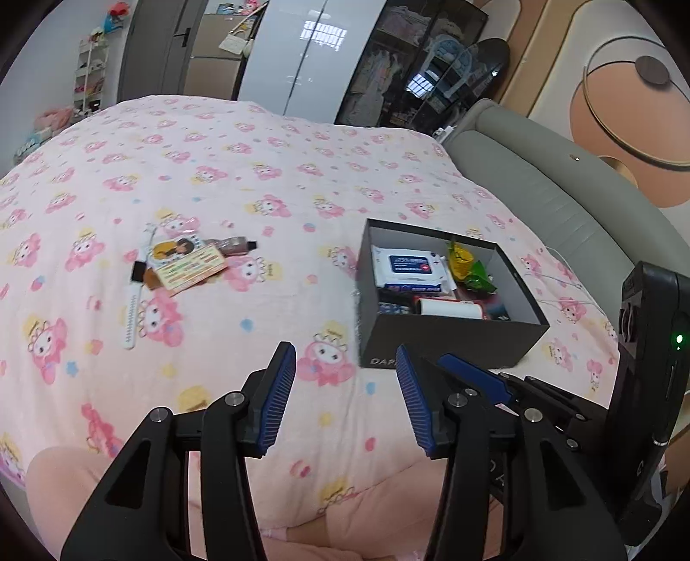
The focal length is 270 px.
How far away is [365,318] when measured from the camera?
368 millimetres

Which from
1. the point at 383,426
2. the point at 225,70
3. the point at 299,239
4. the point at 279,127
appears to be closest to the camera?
the point at 383,426

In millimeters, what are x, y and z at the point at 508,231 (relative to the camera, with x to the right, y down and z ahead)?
(554, -169, 750)

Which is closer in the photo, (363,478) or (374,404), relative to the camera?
(363,478)

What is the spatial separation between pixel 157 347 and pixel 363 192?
668mm

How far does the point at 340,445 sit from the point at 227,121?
3.430ft

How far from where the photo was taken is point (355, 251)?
551 millimetres

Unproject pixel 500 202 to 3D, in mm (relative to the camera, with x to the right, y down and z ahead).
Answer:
(617, -309, 870)

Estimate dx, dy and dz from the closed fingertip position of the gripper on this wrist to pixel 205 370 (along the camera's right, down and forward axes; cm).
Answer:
(-15.8, 6.7, 13.3)

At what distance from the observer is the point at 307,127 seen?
1020 mm

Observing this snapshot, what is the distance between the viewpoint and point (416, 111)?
1.77 m

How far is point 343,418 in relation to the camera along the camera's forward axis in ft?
0.97

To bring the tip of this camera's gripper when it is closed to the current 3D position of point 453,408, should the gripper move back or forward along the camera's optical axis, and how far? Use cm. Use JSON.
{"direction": "back", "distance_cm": 6.0}

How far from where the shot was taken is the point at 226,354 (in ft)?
0.95

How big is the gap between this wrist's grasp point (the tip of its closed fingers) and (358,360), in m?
0.25

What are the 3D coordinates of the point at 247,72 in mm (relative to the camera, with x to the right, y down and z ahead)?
(-690, -1517, 1381)

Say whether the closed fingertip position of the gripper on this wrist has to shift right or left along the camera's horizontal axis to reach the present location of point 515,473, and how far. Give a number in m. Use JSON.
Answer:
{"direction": "right", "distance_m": 0.050}

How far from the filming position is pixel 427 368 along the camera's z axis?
0.10 meters

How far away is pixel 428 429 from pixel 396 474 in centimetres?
29.1

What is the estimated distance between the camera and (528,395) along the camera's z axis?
0.12 metres

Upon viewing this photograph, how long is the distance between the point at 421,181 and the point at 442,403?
0.92m

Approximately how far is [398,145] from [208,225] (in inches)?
38.22

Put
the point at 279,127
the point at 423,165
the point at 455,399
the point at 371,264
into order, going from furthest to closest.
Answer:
the point at 423,165, the point at 279,127, the point at 371,264, the point at 455,399

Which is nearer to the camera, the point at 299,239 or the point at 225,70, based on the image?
the point at 299,239

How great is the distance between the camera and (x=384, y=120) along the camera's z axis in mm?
1809

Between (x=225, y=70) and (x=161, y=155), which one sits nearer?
(x=161, y=155)

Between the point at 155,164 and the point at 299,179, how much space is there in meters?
0.40
